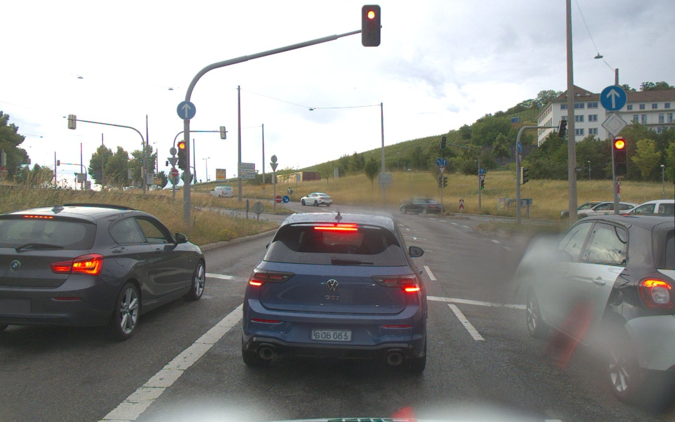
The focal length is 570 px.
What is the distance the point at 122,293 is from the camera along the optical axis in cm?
620

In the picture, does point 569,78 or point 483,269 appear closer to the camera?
point 483,269

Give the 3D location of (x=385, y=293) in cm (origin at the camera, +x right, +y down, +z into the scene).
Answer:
(36, 70, 489)

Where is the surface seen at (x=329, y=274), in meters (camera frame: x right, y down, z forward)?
(-0.11, 0.55, 4.91)

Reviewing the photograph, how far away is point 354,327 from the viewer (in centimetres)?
478

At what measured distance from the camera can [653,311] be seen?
14.7ft

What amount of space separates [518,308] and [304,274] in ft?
17.8

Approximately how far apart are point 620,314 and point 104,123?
4155cm

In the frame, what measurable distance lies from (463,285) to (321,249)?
7.46m

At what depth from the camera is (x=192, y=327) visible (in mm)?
7040

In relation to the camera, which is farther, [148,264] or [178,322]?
[178,322]

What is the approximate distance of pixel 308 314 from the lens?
483 centimetres

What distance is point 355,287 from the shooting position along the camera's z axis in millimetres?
4822

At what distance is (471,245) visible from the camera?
22205mm

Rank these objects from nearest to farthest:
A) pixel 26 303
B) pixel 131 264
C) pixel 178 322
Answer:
pixel 26 303, pixel 131 264, pixel 178 322

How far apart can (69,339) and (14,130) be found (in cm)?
7755

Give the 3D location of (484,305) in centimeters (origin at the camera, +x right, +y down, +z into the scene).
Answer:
(235, 154, 942)

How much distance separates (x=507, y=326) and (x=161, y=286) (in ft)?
15.1

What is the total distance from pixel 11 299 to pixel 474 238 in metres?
21.8

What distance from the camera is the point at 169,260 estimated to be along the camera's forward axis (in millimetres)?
7700

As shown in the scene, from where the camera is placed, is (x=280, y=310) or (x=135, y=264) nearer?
(x=280, y=310)

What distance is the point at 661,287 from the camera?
451 cm

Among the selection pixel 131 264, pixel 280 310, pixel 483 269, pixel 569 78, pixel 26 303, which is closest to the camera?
pixel 280 310
